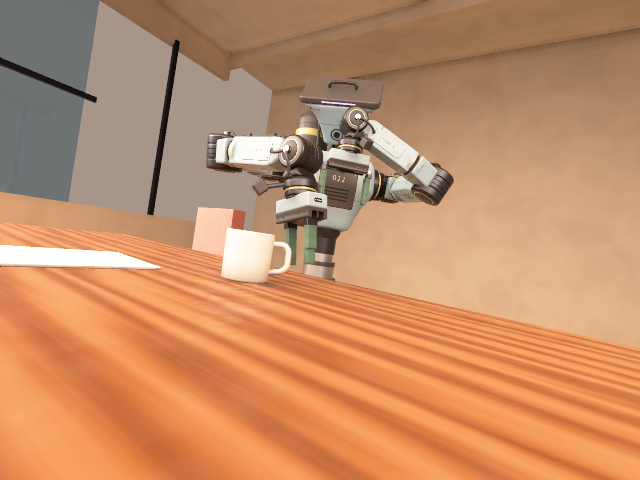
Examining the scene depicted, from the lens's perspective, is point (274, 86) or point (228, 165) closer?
point (228, 165)

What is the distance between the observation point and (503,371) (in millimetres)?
286

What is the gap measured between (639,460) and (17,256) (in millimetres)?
684

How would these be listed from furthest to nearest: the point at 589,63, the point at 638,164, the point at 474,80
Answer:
the point at 474,80 → the point at 589,63 → the point at 638,164

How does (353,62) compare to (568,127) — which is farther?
(353,62)

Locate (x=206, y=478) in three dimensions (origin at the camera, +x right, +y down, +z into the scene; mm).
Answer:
(-41, 87, 115)

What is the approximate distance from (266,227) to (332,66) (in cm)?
248.7

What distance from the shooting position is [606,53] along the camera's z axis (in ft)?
9.775

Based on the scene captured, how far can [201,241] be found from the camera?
1833 mm

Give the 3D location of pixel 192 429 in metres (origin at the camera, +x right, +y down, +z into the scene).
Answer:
(-0.057, 0.084, 0.141)

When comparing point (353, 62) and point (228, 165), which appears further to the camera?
point (353, 62)

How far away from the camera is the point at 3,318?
0.235 m

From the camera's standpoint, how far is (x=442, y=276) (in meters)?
3.581

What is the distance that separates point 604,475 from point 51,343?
31.9cm

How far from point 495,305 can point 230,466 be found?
12.179 ft

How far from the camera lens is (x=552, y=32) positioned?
121.19 inches

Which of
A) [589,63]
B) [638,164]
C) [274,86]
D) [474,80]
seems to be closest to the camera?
[638,164]

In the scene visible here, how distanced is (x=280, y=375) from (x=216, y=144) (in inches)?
28.04

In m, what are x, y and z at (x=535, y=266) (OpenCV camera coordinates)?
(2.131, 0.262, 3.131)

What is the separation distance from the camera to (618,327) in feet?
9.110

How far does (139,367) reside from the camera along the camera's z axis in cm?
19.1

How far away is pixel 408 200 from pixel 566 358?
2.611ft

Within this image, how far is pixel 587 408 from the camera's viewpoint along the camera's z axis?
23.0 cm
